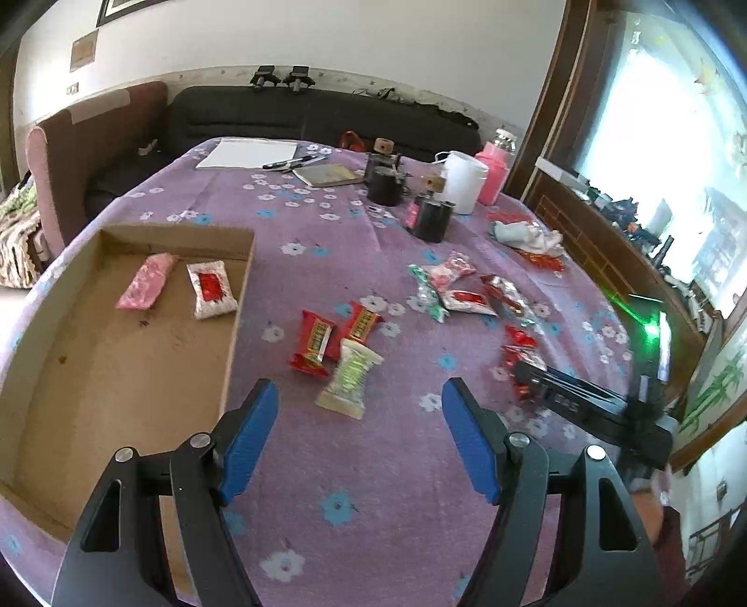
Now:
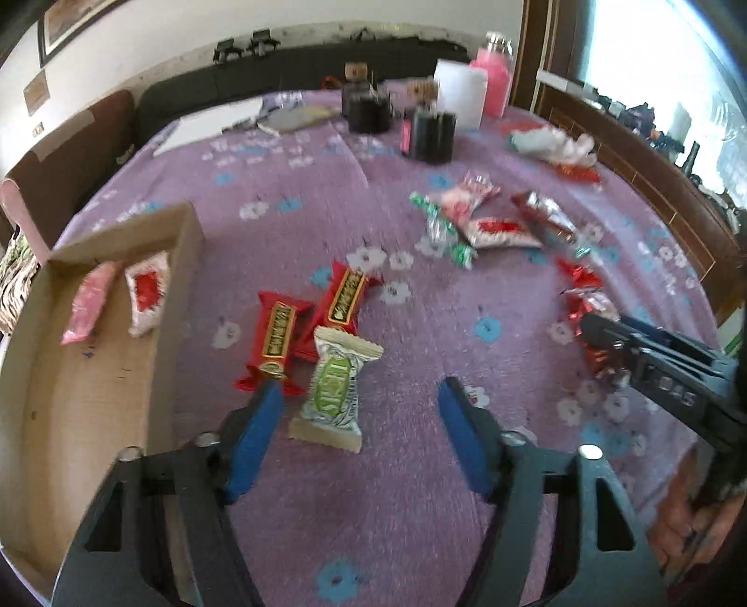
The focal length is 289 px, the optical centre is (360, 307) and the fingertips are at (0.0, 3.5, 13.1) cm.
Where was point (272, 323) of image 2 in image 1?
[314, 330]
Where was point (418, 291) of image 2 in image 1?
[404, 330]
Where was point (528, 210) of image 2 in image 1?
[491, 288]
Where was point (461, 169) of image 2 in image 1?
[448, 249]
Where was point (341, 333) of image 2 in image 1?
[359, 345]
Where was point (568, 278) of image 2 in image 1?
[512, 338]
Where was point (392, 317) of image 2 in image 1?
[386, 343]
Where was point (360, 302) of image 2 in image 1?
[371, 329]
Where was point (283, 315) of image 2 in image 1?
[322, 327]
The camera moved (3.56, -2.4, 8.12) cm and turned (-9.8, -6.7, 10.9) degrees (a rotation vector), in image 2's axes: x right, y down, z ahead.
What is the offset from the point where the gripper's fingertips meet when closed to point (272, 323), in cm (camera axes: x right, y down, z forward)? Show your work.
Match in image 1: (314, 330)
Lens distortion: small
With the camera's turn undone = (314, 330) rotated by (9.8, 6.7, -10.9) degrees = (349, 286)
Shift in x = 349 - 272 = 77 px
Pixels from centre = 349 - 360 = -11 px
Depth = (focal length · move right - pixels from centre · move ahead) / shift = (289 · 3.56 - (-11) · 8.12) / 77 = (1028.84 - (-89.32)) / 77 = 1118.16 / 77 = 14.5 cm
Right of the camera ≈ -4.6 cm
Down from the camera ≈ 0.8 cm
From the fingertips = (right, down, depth) - fingertips = (-4.6, 0.8, 14.5) - (0.0, 3.5, 13.1) = (-4.6, -2.7, 1.4) cm
Is that point where the fingertips would close? no
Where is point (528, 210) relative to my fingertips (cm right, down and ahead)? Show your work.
Match in image 1: (491, 288)
Lens distortion: too large to triangulate
Depth ≈ 20.6 cm
Right of the camera ≈ 14.4 cm
Down from the camera ≈ -8.3 cm
From the fingertips = (right, down, depth) - fingertips = (14.4, -8.3, 20.6) - (0.0, 3.5, 13.1) = (14.4, -11.8, 7.5) cm
Is that point where the fingertips would close? no
